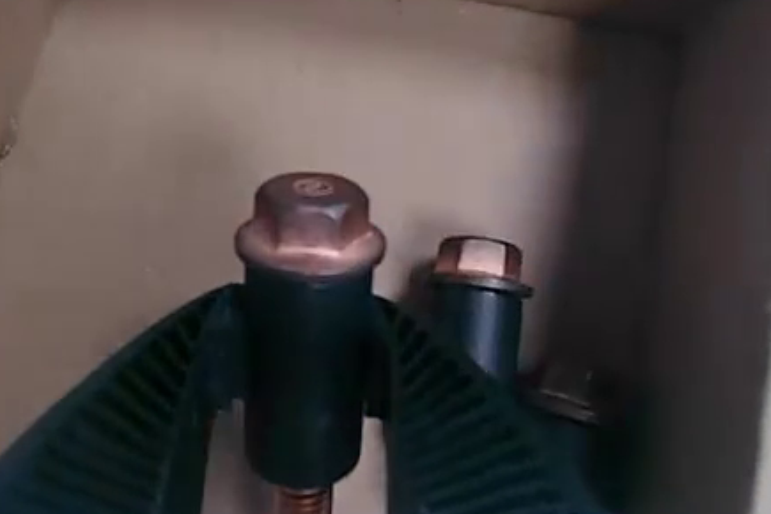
Query: Find the true width of the black cylinder @ (307,323). Round it. Tell me briefly.
Result: That'd be about 2 cm.
Query: What's the range from the camera to the copper bolt @ (303,511)? Round it. Tell me briefly.
Result: Roughly 13 cm.
